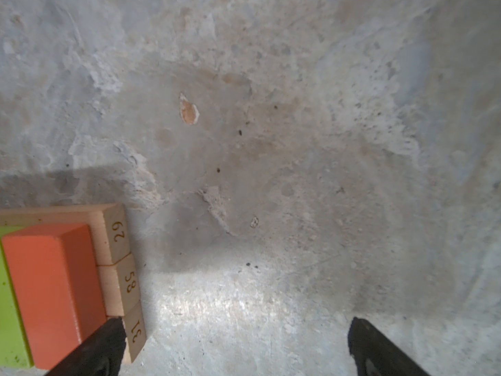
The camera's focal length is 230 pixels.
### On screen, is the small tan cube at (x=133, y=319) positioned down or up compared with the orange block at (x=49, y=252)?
down

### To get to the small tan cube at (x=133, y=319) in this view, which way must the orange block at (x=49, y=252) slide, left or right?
right

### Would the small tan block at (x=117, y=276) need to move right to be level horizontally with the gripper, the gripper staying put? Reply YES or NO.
YES

